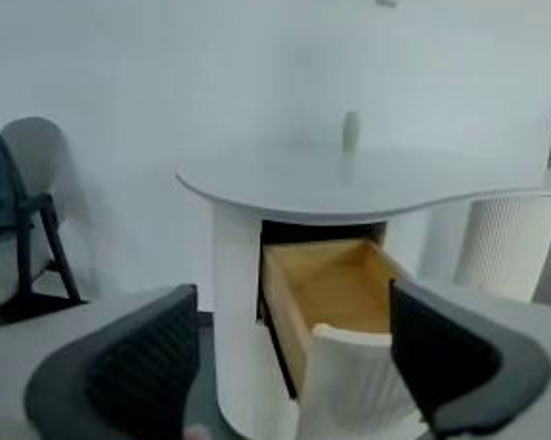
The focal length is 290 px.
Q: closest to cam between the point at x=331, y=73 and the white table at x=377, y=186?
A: The white table at x=377, y=186
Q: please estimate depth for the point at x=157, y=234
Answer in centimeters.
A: Approx. 98.5 centimeters
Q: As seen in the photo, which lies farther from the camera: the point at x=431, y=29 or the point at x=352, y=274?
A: The point at x=431, y=29
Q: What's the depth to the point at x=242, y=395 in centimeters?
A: Approx. 69.8 centimeters
